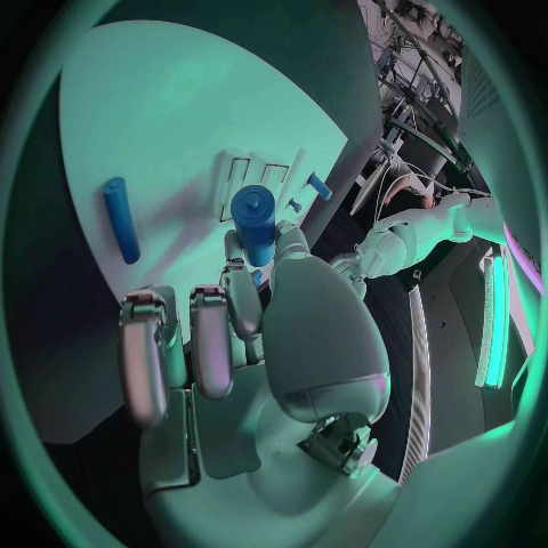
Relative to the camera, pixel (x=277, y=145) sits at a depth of 0.14 meters.
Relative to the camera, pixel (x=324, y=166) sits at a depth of 0.26 meters.
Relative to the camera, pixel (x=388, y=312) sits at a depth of 1.53 meters.
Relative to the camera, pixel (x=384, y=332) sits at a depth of 1.29 meters.
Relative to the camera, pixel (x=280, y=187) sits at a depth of 0.20 meters.
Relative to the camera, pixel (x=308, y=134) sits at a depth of 0.16 meters.
